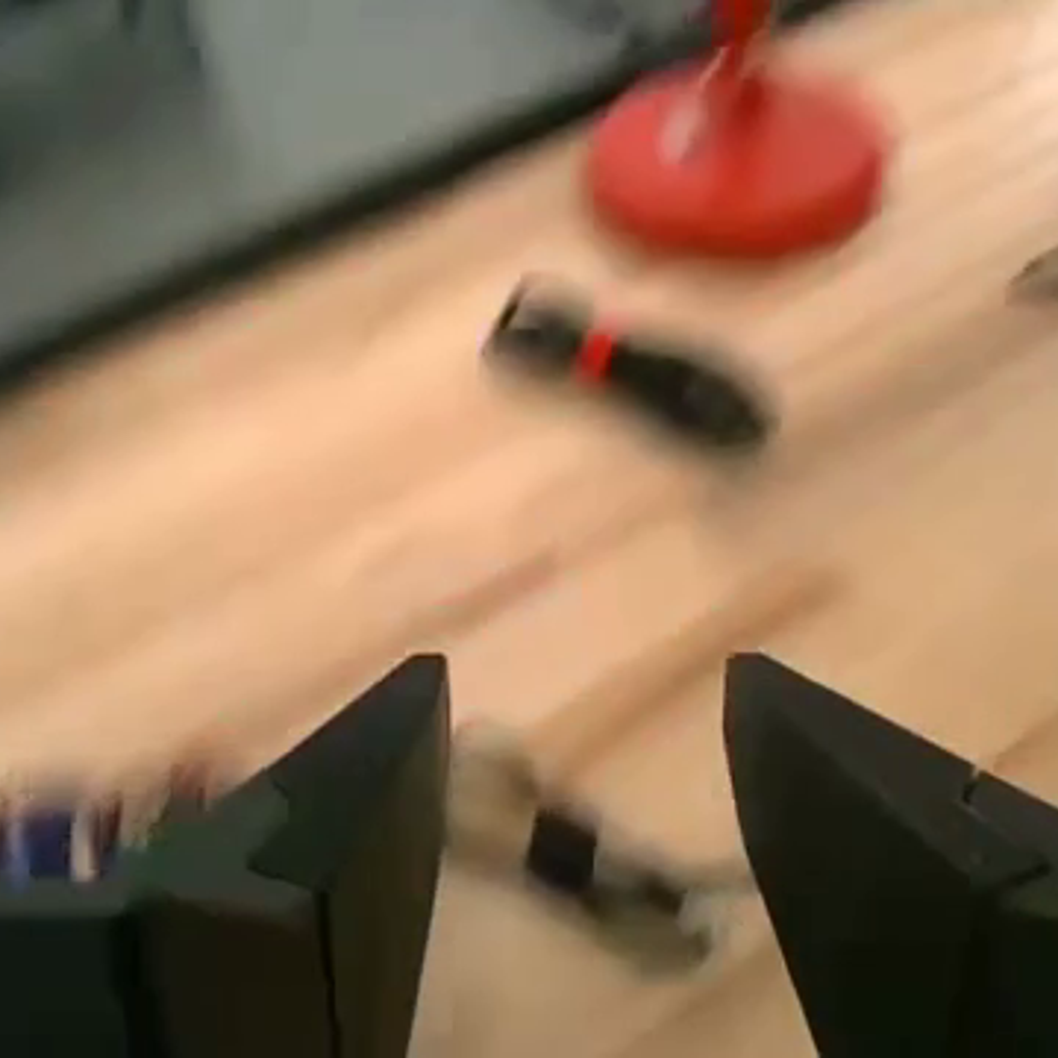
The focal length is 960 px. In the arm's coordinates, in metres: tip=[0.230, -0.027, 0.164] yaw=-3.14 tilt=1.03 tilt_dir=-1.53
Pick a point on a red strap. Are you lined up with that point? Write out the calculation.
Red strap: at (601, 342)
Going straight down, the gripper lands at: (598, 1044)
Gap right in the image ≈ 0.016 m
Gap up in the image ≈ 0.262 m
Image right, in the arm's axes = (cos(yaw), sin(yaw)) = (cos(-3.14), sin(-3.14)) = (-1.000, -0.002)
Image up, in the arm's axes = (-sin(yaw), cos(yaw)) = (0.002, -1.000)
Move = gap right × image right + gap up × image up = 0.016 × (-1.000, -0.002) + 0.262 × (0.002, -1.000) = (-0.015, -0.262) m
Goal = tip + move = (0.230, -0.027) + (-0.015, -0.262) = (0.215, -0.289) m
Distance to move = √((-0.015)² + (-0.262)²) = 0.262 m
Lined up (within 0.02 m)? 0.262 ≥ 0.02, so no
